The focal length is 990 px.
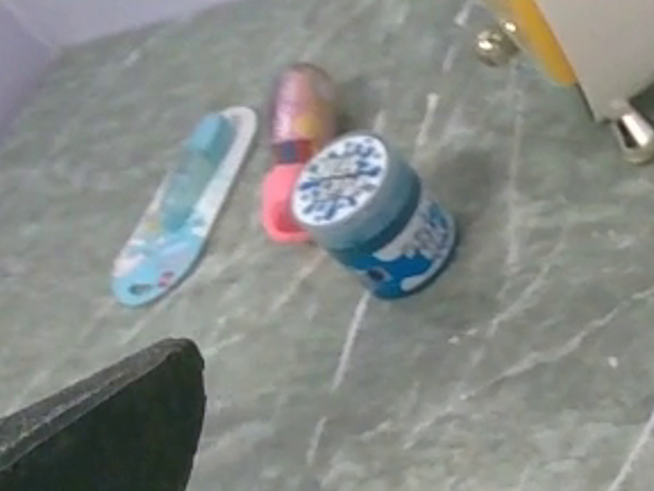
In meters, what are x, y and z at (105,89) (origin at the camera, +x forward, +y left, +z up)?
(0.920, 0.188, 0.137)

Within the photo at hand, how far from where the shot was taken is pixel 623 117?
1.575ft

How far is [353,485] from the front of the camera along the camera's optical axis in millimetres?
492

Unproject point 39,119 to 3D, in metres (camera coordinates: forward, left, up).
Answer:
(0.965, 0.254, 0.115)

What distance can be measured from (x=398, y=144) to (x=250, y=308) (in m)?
0.136

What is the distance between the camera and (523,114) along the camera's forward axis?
573mm

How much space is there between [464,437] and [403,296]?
102 millimetres

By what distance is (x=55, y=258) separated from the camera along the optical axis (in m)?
0.793

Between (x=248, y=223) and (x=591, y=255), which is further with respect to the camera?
(x=248, y=223)

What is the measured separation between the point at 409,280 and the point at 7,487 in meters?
0.438

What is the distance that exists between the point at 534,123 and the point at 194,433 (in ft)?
1.456

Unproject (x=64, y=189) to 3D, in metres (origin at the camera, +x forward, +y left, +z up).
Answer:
(0.854, 0.205, 0.045)

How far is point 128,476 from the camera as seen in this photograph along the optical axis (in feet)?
0.419

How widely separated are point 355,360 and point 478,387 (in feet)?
0.280

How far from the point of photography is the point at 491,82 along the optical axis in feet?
1.994

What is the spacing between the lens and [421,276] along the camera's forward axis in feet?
1.749

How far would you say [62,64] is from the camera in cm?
100.6

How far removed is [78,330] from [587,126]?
381 mm

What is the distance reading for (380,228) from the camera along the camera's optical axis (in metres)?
0.506
